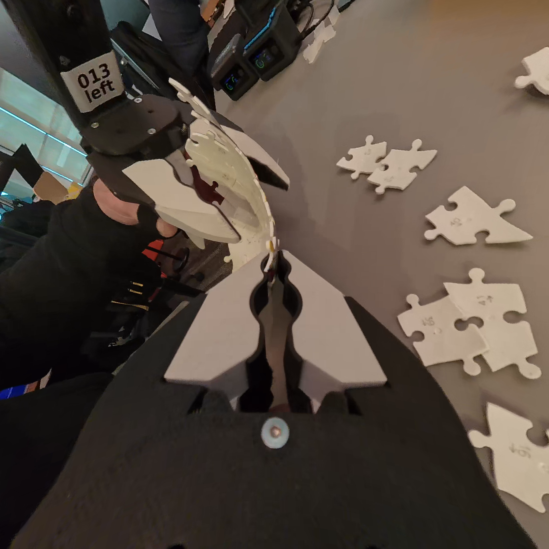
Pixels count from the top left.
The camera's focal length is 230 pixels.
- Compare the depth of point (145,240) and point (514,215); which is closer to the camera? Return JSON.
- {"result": "point (514,215)"}
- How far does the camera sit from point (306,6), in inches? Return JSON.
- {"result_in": 14.0}
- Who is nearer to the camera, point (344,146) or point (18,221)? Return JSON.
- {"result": "point (344,146)"}
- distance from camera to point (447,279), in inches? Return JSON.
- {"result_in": 4.6}
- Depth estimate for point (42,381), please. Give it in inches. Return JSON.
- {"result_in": 26.1}
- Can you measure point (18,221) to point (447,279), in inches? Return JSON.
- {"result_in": 60.5}
